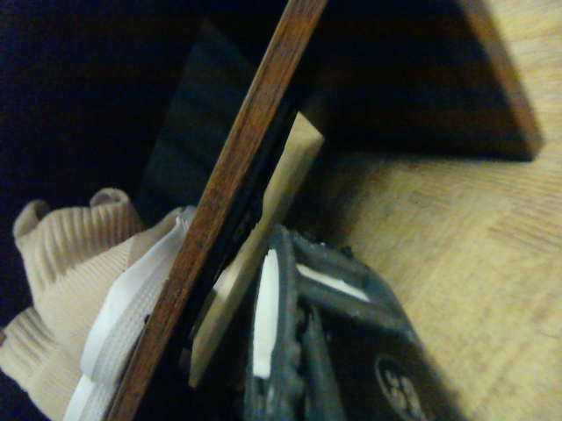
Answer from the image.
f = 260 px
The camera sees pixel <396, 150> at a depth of 8.5 inches.
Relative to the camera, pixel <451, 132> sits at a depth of 5.9 inches.
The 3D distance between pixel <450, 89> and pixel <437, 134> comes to 1.8 inches.
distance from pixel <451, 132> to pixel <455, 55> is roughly 2.4 inches
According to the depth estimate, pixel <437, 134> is 6.4 inches from the camera.
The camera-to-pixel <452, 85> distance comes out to 4.7 inches.
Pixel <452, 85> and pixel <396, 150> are 4.0 inches apart.
